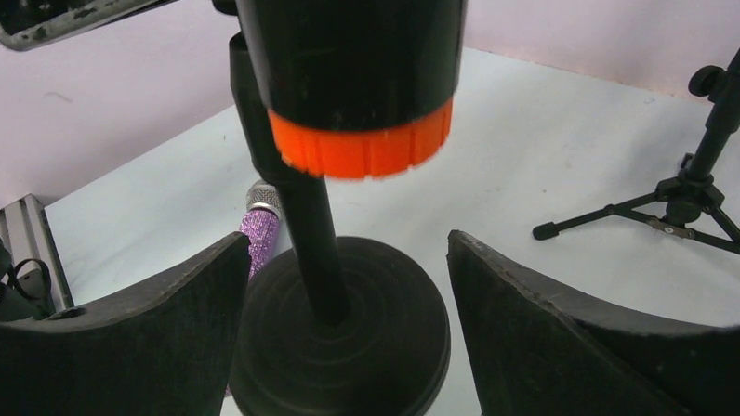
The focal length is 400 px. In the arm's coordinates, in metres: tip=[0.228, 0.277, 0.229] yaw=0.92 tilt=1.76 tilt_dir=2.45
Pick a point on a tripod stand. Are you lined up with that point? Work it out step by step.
Tripod stand: pixel (692, 197)
Spot straight below the gripper: below the image
Offset right in the image ≈ 0.248 m
Offset up in the image ≈ 0.138 m
Image right, in the arm's axes = (cos(yaw), sin(yaw)) = (cos(0.92), sin(0.92)) = (0.606, 0.796)
Image up, in the arm's axes = (-sin(yaw), cos(yaw)) = (-0.796, 0.606)
Move = offset right · image right + offset up · image up = 0.248 · (0.606, 0.796) + 0.138 · (-0.796, 0.606) = (0.040, 0.281) m
Goal = tip + move = (0.228, 0.277) + (0.040, 0.281) = (0.268, 0.558) m
Length of the move = √(0.040² + 0.281²) = 0.284 m
Lined up (within 0.02 m)? 0.284 ≥ 0.02, so no
